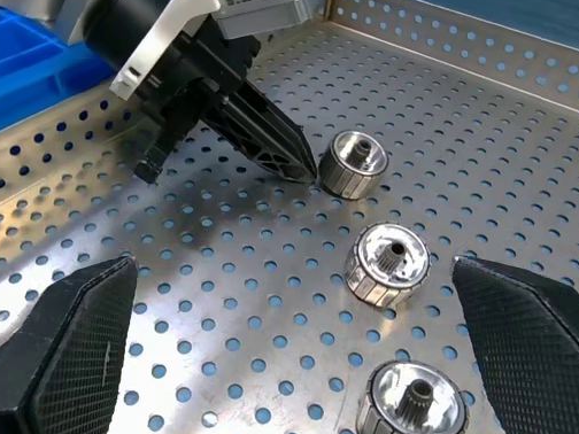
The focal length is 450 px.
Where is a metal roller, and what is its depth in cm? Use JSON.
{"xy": [353, 165], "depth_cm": 25.9}
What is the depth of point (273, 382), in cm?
19.0
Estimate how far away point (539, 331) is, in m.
0.074
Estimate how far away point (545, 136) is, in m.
0.309
